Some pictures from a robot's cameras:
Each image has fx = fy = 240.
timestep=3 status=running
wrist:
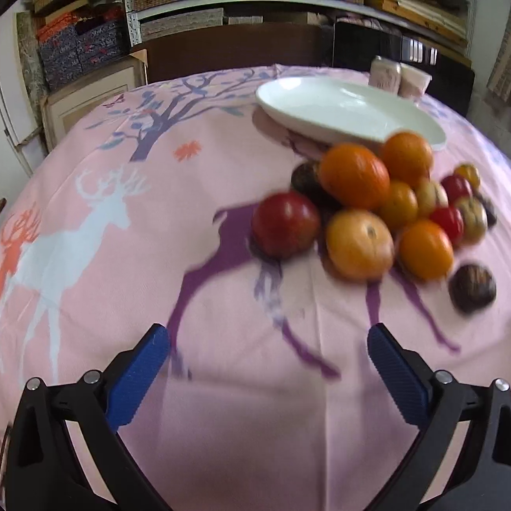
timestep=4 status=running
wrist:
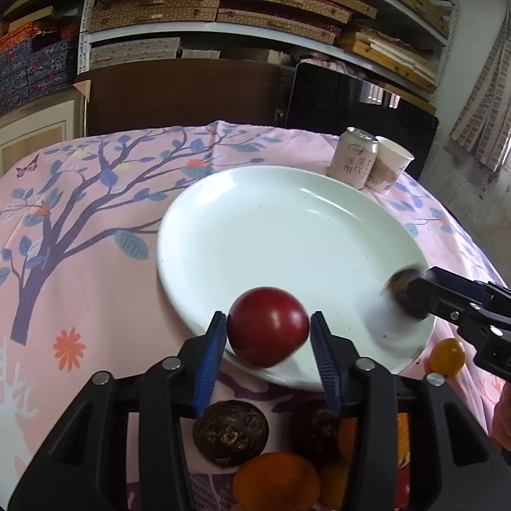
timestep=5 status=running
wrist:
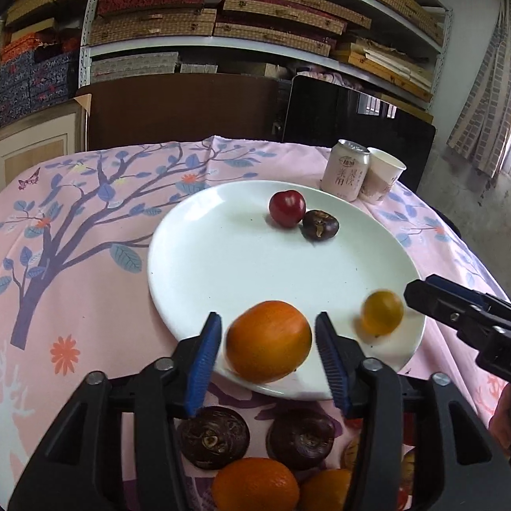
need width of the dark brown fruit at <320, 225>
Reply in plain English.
roughly 4.2 centimetres
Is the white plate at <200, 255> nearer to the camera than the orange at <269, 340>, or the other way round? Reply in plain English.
The orange, I think.
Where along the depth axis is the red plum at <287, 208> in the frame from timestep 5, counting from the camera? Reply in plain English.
Maybe 25.8 centimetres.
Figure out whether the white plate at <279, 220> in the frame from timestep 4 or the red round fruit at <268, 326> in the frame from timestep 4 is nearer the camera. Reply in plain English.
That would be the red round fruit.
